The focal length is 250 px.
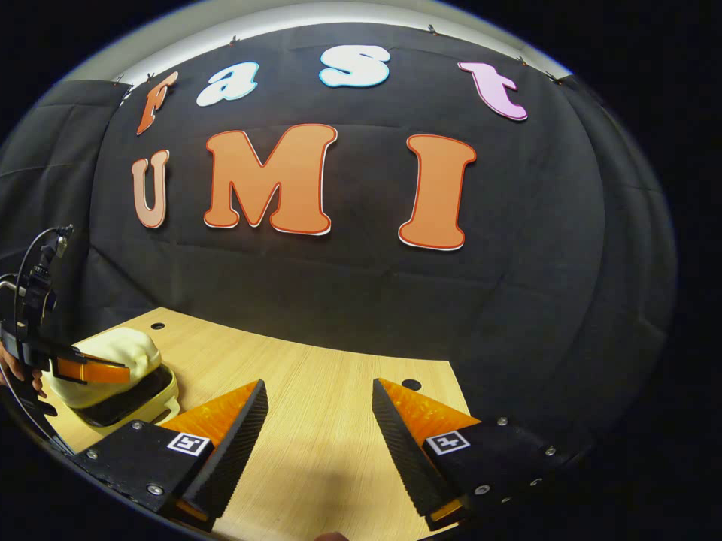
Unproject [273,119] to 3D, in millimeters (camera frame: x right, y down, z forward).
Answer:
(-195, -436, 461)

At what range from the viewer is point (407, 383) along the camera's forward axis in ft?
1.795

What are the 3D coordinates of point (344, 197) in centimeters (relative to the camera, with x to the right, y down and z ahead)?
(-3.3, -18.6, 51.6)

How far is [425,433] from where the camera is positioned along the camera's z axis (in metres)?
0.084

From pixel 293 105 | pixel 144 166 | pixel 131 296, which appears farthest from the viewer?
pixel 131 296

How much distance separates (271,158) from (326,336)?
55.0 centimetres

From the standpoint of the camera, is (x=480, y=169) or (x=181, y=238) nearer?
(x=480, y=169)

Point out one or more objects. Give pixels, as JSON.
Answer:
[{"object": "cable", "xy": [17, 289]}, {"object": "suitcase", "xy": [122, 352]}]

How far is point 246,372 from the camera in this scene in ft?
1.623

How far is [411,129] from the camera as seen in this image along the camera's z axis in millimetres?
453

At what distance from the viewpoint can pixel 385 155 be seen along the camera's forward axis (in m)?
0.479

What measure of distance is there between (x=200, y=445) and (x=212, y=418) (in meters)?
0.033

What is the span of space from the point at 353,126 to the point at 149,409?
77.5cm

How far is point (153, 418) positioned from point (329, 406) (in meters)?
0.365

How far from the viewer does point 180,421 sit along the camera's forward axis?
6.8 cm

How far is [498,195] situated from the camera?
19.06 inches

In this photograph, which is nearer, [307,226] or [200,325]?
[307,226]

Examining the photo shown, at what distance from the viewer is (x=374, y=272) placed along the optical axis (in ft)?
1.869
